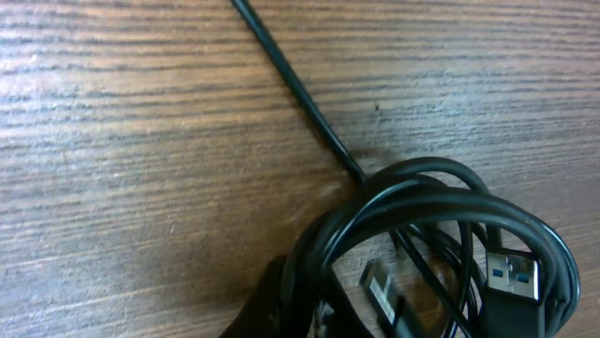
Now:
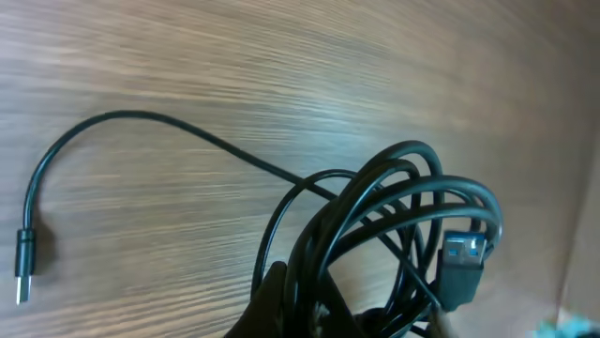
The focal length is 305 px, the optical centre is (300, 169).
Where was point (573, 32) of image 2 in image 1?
out of view
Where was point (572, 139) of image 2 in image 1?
out of view
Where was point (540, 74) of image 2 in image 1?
out of view
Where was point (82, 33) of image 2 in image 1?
[34, 16]
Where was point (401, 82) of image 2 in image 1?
out of view
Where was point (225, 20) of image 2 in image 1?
out of view
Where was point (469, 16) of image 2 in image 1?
out of view
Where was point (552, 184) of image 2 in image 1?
out of view
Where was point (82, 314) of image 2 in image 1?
out of view
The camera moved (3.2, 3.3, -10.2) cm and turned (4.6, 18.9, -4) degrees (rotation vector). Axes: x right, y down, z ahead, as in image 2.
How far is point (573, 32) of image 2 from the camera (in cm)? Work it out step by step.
Match in image 1: out of view, so can't triangulate
Depth ≈ 47.1 cm
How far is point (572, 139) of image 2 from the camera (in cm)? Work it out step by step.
Match in image 1: out of view, so can't triangulate
Depth ≈ 55.7 cm
